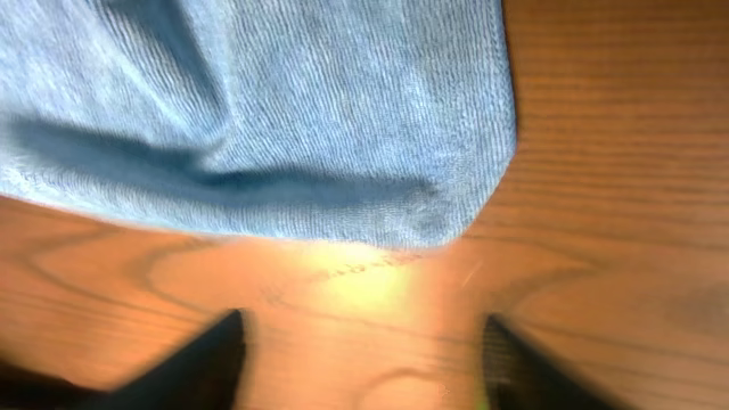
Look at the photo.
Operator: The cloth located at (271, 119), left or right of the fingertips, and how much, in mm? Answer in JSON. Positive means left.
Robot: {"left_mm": 42}
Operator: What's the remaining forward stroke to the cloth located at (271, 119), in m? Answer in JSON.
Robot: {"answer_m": 0.099}
